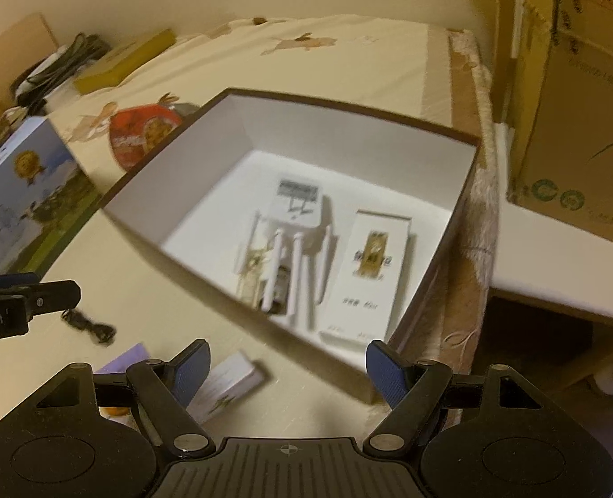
Check if the white antenna router at x=296, y=224 is closer to camera than the tabletop at x=333, y=60. Yes or no?
Yes.
I'd like the distance from the camera to the white-and-gold carton at x=372, y=270. Reply in plain English.
Along the camera's viewing axis, the white-and-gold carton at x=372, y=270 is 31.0 cm out.
Of the two, the spot at x=553, y=374 and the spot at x=373, y=160, which is closest to the camera? Reply in plain English.
Between the spot at x=553, y=374 and the spot at x=373, y=160, the one more in the foreground is the spot at x=373, y=160.
Depth reading at the spot at x=133, y=241? Reply in plain English.
The spot at x=133, y=241 has a depth from the camera of 33.3 cm.
